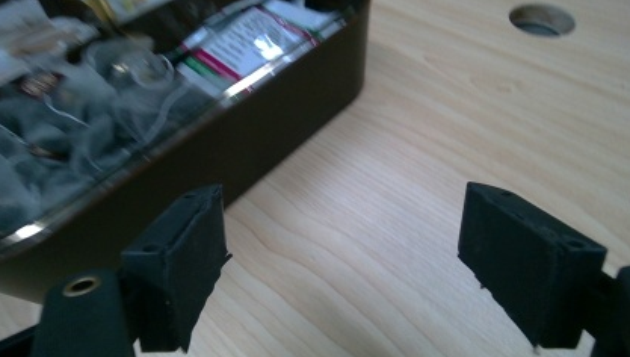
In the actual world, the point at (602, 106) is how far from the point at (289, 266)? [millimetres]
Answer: Just about 228 millimetres.
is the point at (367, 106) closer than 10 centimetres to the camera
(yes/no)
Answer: No.
